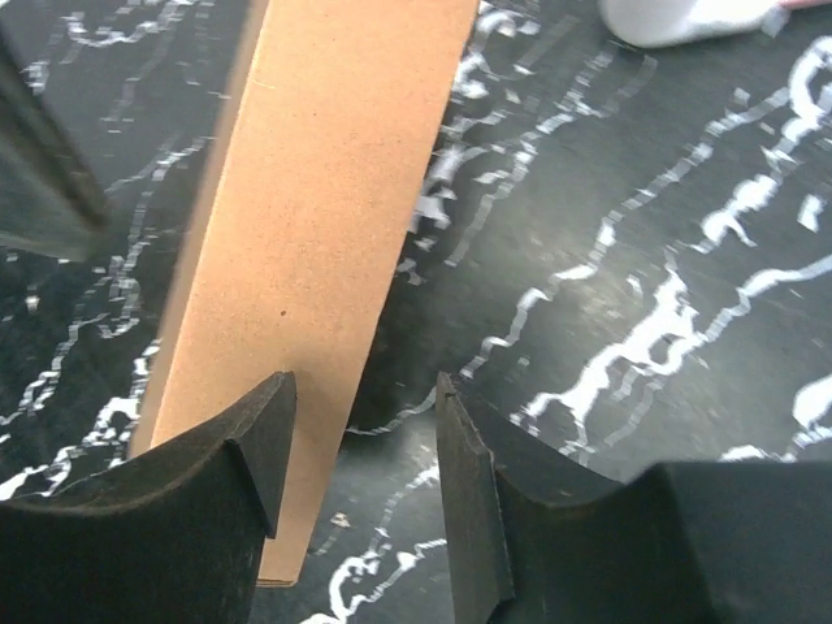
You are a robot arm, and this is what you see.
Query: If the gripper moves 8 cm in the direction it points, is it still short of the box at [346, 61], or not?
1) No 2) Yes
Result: 1)
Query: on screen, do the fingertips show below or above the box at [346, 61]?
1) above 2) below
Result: 2)
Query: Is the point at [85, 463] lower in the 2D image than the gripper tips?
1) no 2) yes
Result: 2)
